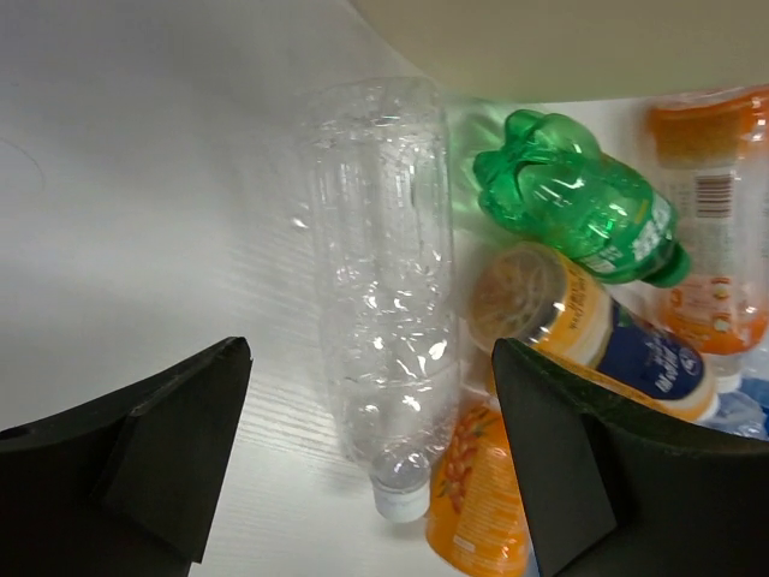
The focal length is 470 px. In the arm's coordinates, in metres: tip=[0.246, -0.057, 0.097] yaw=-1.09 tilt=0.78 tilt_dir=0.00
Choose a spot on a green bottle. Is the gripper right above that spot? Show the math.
Green bottle: at (554, 189)
Going straight down, the gripper lands at: (299, 292)
Offset right in the image ≈ 0.110 m
Offset up in the image ≈ 0.049 m
Image right, in the arm's axes = (cos(yaw), sin(yaw)) = (cos(-1.09), sin(-1.09)) = (0.462, -0.887)
Image up, in the arm's axes = (-sin(yaw), cos(yaw)) = (0.887, 0.462)
Move = offset right × image right + offset up × image up = 0.110 × (0.462, -0.887) + 0.049 × (0.887, 0.462) = (0.094, -0.075) m
Goal = tip + move = (0.246, -0.057) + (0.094, -0.075) = (0.340, -0.132) m
Distance to move = √(0.094² + (-0.075)²) = 0.120 m
Lined up (within 0.02 m)? 0.120 ≥ 0.02, so no
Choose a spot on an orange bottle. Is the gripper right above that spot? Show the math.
Orange bottle: at (709, 141)
Going straight down, the gripper lands at: (299, 292)
Offset right in the image ≈ 0.229 m
Offset up in the image ≈ 0.075 m
Image right, in the arm's axes = (cos(yaw), sin(yaw)) = (cos(-1.09), sin(-1.09)) = (0.462, -0.887)
Image up, in the arm's axes = (-sin(yaw), cos(yaw)) = (0.887, 0.462)
Move = offset right × image right + offset up × image up = 0.229 × (0.462, -0.887) + 0.075 × (0.887, 0.462) = (0.172, -0.168) m
Goal = tip + move = (0.246, -0.057) + (0.172, -0.168) = (0.418, -0.225) m
Distance to move = √(0.172² + (-0.168)²) = 0.240 m
Lined up (within 0.02 m)? 0.240 ≥ 0.02, so no
